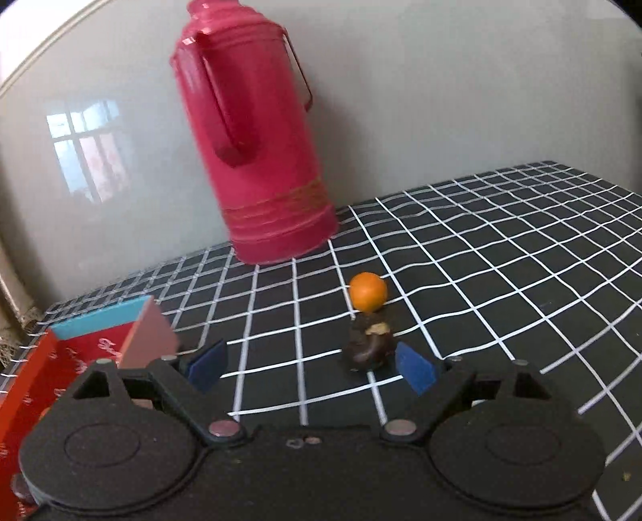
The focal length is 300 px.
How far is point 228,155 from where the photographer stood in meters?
0.27

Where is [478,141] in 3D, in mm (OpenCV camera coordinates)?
(287, -230, 434)

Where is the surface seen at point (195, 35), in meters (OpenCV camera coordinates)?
(-0.112, -0.221, 0.197)

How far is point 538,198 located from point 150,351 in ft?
1.57

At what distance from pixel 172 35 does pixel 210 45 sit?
0.21m

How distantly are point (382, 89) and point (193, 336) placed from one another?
42.5 centimetres

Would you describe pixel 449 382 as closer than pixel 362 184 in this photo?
Yes

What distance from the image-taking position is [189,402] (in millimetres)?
67

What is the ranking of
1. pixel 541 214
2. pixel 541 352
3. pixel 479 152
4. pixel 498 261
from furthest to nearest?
pixel 479 152, pixel 541 214, pixel 498 261, pixel 541 352

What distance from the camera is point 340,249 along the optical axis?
1.101 feet

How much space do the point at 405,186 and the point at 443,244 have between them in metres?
0.21

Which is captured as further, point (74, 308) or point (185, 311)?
point (74, 308)

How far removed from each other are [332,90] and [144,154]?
31.2cm

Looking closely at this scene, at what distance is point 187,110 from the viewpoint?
284mm

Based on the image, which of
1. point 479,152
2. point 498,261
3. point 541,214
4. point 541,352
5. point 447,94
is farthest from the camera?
point 479,152

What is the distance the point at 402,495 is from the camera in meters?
0.04

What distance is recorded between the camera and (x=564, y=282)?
18.5 cm

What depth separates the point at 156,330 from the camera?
22.1cm

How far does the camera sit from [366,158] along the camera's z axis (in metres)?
0.44

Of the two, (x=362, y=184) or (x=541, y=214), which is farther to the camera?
(x=362, y=184)

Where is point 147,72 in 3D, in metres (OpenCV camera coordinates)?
(-0.264, -0.314, 0.338)

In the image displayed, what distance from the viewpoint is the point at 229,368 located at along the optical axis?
21.4cm

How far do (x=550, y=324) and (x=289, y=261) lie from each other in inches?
10.67
